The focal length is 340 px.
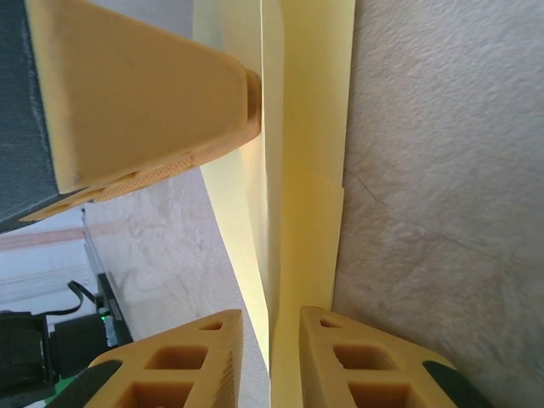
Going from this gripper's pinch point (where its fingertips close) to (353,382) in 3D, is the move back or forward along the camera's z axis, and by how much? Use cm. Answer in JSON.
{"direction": "back", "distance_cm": 3.6}

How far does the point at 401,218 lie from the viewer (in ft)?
0.242

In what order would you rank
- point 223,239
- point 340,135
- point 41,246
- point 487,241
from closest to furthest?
1. point 487,241
2. point 340,135
3. point 223,239
4. point 41,246

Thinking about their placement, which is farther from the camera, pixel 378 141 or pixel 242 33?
pixel 242 33

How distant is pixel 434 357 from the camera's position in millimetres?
65

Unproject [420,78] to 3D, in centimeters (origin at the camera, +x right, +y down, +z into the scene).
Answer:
(3.0, -2.5, 6.6)

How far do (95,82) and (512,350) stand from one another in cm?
8.7

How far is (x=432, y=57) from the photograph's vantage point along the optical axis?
64 mm

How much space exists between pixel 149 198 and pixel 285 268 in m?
0.164

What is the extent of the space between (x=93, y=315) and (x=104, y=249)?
96 mm

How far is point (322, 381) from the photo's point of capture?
0.058 meters

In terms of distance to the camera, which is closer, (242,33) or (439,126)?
(439,126)

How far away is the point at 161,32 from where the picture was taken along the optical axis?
0.204ft

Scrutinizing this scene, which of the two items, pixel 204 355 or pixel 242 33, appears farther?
pixel 242 33

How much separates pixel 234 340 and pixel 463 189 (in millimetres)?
57

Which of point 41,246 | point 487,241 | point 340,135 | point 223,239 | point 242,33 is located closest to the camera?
point 487,241

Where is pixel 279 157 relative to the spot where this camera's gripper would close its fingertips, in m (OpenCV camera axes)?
(0.002, -0.047, 0.006)

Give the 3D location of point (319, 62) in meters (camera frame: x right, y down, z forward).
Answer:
(0.013, -0.036, 0.085)

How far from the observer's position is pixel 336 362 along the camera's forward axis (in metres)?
0.064

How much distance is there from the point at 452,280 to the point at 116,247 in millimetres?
370

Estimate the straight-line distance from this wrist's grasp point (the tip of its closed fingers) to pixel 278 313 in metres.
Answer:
0.013

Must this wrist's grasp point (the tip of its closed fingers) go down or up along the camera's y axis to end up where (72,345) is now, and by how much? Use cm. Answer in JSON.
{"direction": "down", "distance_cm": 12.3}

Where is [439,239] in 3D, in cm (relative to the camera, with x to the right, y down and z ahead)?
(3.4, 0.8, 6.7)

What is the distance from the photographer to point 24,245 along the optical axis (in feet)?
2.002

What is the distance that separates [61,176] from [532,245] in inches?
3.20

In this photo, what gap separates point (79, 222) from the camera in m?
0.653

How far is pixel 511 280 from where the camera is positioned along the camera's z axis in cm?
5.7
